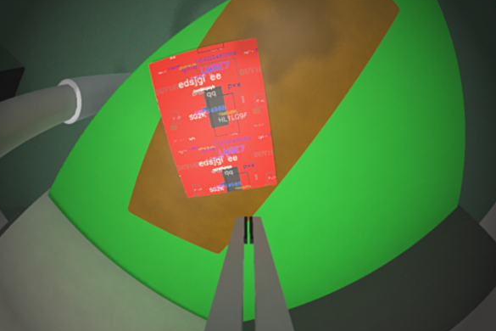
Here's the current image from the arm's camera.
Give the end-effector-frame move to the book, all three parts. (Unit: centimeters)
Left 4.7 centimeters, then up 3.1 centimeters, then forward 19.9 centimeters.
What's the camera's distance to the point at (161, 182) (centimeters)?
About 35.7 centimeters.
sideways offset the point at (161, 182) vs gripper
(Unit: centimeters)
Left 16.4 centimeters.
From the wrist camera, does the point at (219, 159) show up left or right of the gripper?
Left.
